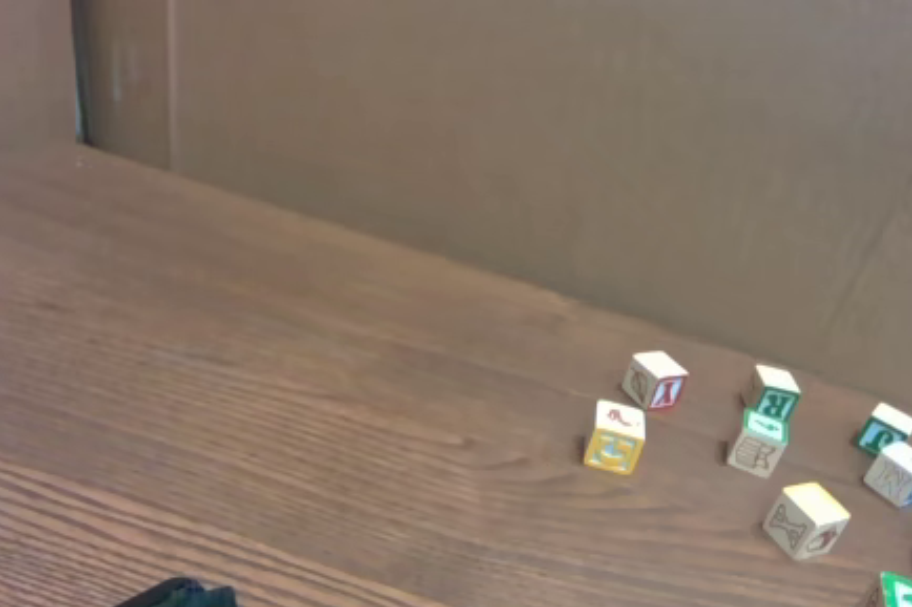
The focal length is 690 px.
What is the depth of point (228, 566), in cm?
28.6
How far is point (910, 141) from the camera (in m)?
0.517
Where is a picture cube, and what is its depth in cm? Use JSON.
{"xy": [805, 524], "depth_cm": 38.1}
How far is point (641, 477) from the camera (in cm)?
41.8
